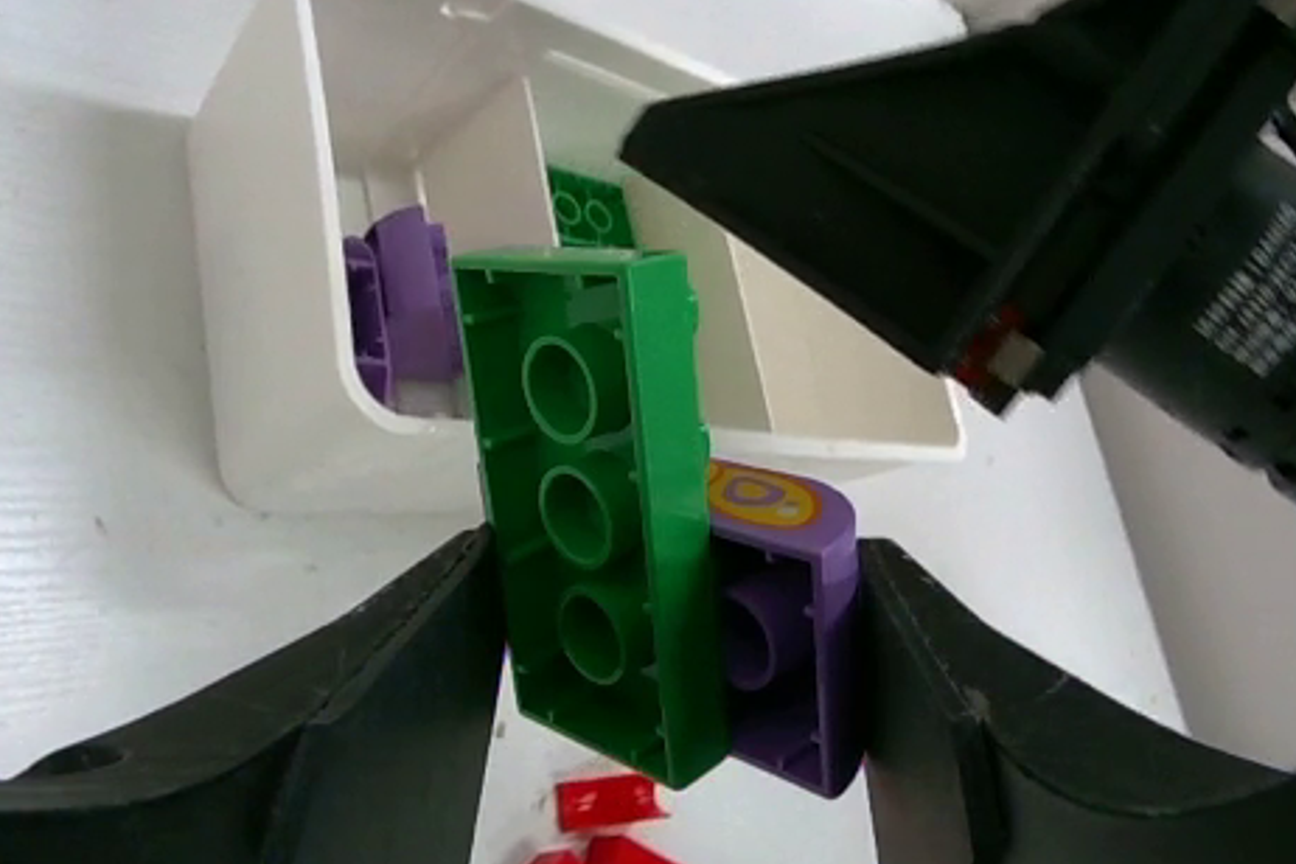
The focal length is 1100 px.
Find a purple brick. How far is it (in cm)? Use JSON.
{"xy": [784, 626], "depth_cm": 12.7}
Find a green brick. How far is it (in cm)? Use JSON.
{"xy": [582, 503], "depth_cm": 13.6}
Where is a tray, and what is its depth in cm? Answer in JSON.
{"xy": [279, 326], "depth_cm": 26.6}
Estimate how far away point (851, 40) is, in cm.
70.5
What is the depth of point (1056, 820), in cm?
6.5
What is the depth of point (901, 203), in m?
0.21
